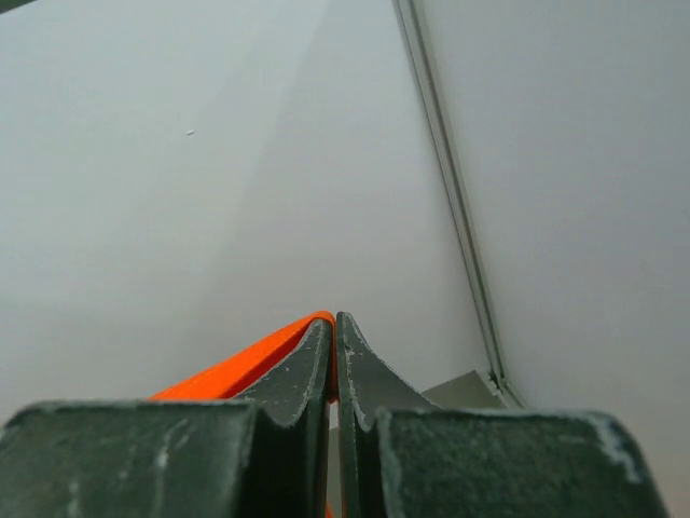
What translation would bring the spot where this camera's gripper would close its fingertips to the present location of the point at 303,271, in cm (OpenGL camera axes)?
(-7.5, 0.3, -65.8)

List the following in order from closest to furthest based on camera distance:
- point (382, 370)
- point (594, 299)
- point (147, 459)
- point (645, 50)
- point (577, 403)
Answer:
point (147, 459), point (382, 370), point (645, 50), point (594, 299), point (577, 403)

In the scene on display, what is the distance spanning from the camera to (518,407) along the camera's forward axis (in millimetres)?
909

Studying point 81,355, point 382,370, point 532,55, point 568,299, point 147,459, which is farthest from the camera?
point 81,355

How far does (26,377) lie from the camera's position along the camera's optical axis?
0.79 metres

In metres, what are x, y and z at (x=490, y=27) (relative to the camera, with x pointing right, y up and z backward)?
(0.171, 0.278, -0.494)

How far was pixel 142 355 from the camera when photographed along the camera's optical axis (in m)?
0.82

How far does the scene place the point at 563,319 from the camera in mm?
598

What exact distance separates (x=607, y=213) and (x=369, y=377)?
16.99 inches

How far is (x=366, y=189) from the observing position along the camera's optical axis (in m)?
0.76

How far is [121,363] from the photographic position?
2.678 ft

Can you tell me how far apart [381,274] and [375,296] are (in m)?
0.05

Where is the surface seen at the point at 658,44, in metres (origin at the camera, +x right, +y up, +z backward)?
(0.227, 0.158, -0.303)

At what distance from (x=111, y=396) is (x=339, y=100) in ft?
2.37

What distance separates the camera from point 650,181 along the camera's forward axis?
1.167ft

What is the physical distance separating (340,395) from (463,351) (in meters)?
0.94

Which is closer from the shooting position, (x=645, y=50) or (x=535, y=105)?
(x=645, y=50)

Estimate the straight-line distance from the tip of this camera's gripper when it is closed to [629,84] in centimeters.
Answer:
34.4

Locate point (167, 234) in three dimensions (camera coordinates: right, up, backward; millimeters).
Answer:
(-308, 49, -732)

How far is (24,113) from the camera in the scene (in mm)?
622

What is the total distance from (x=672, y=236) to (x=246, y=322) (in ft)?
2.24

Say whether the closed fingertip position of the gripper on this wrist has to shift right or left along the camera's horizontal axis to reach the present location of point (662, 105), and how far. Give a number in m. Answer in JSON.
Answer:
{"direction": "right", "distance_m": 0.245}

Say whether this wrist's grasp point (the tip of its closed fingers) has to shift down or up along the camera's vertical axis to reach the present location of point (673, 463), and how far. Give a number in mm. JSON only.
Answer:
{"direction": "down", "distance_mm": 206}

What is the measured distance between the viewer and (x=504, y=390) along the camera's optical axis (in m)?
0.95

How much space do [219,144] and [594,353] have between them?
24.88 inches

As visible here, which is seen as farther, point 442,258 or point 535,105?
point 442,258

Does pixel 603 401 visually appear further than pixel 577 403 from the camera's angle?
No
